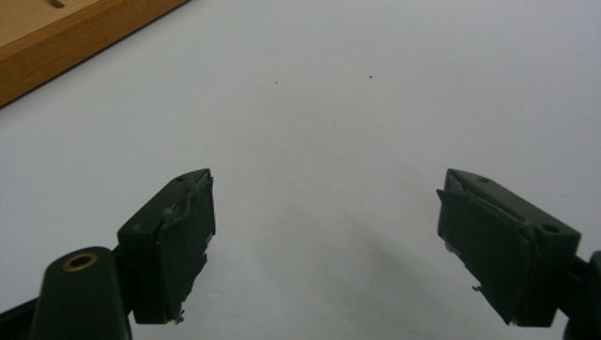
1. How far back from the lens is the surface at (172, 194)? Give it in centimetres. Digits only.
7.7
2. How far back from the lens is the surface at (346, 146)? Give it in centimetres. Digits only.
15.4
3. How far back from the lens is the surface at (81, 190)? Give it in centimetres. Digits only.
13.5
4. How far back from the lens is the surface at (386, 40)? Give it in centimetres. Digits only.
20.0
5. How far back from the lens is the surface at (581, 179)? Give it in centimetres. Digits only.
14.9
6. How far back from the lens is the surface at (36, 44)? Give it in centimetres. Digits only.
15.6
